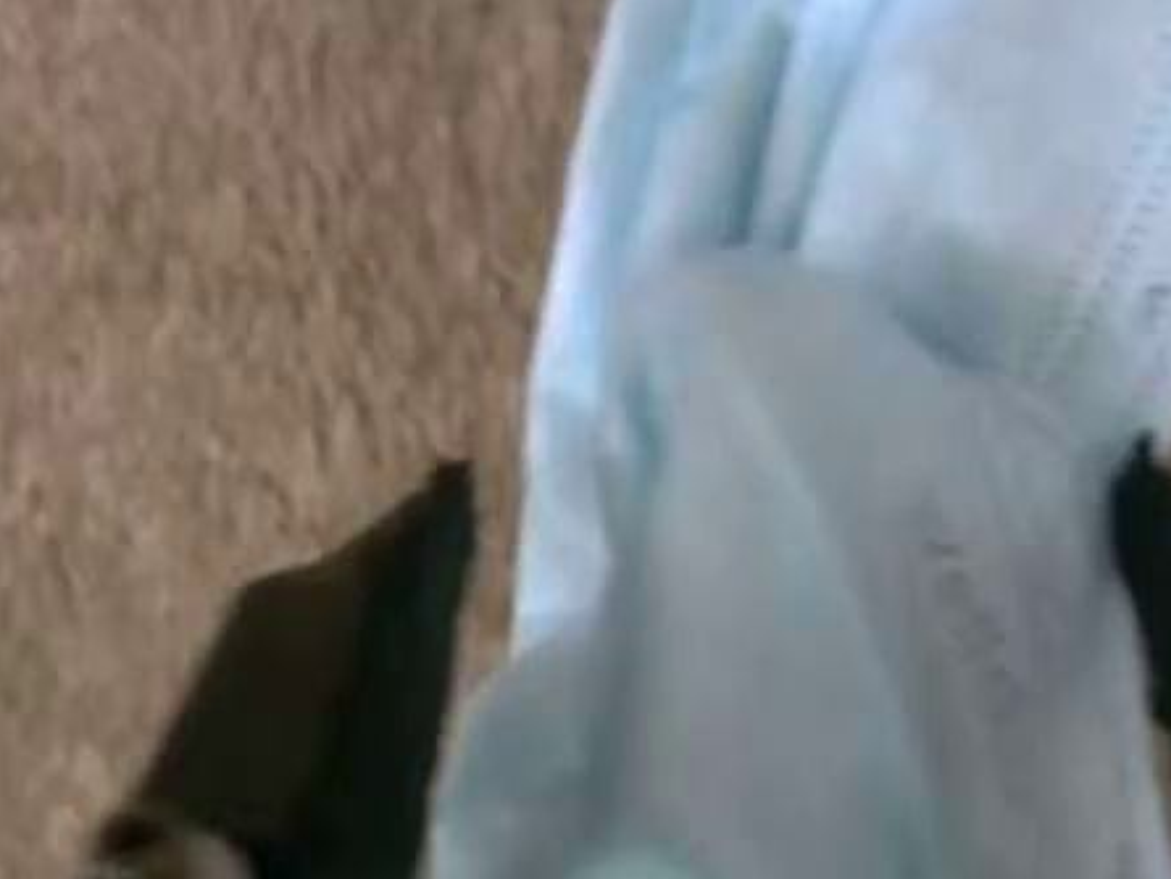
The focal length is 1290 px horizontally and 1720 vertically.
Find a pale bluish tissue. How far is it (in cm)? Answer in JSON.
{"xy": [901, 411], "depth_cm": 11.8}
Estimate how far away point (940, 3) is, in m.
0.12
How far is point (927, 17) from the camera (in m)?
0.12
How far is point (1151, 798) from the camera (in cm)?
12.6
